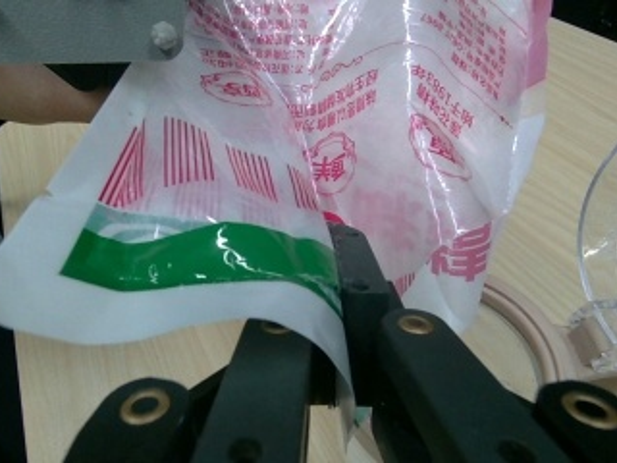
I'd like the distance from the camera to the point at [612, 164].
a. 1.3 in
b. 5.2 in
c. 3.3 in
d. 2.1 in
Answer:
b
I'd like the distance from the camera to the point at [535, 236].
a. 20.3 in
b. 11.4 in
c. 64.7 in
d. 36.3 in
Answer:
b
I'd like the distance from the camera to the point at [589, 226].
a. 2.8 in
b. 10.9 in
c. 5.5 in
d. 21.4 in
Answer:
c
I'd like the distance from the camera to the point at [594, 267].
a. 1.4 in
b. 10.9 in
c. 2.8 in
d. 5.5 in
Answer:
d
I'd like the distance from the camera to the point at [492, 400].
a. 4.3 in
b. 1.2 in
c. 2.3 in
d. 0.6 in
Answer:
c
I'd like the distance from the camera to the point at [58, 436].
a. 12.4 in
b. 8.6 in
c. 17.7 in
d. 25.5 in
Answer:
b
